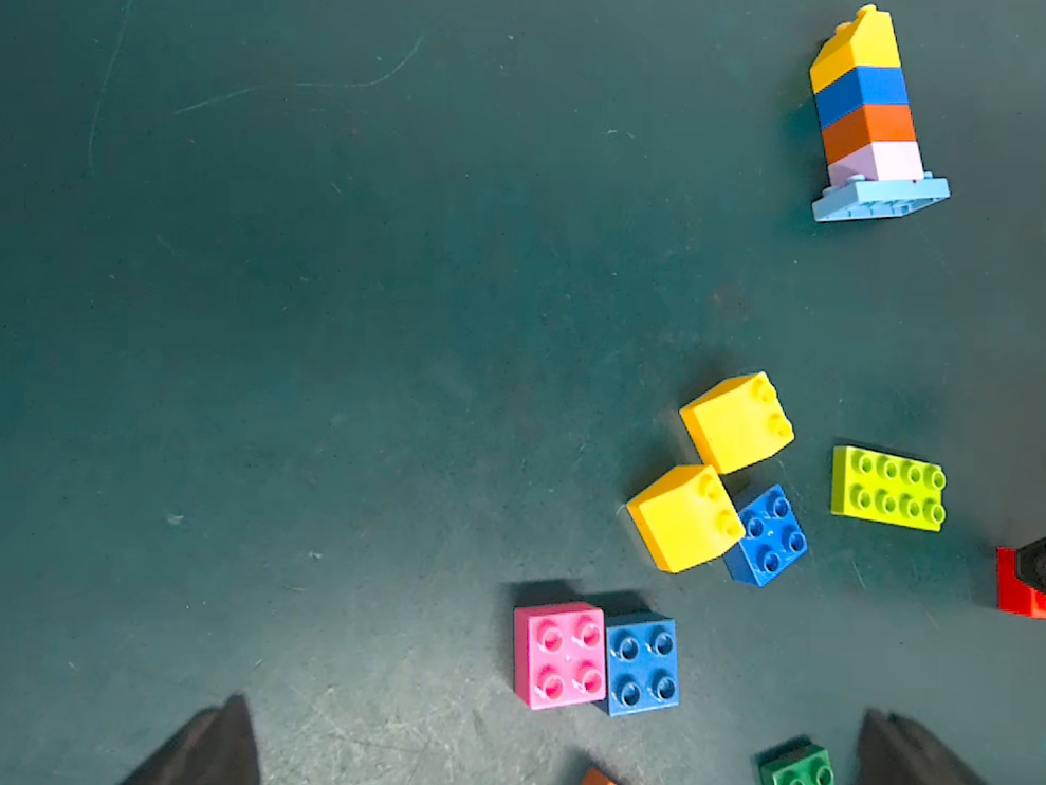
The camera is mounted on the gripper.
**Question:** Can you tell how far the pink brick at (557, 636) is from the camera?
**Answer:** 26.9 centimeters

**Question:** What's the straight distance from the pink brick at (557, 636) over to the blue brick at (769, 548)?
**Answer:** 10.3 centimeters

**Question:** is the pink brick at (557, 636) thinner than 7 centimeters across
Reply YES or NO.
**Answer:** YES

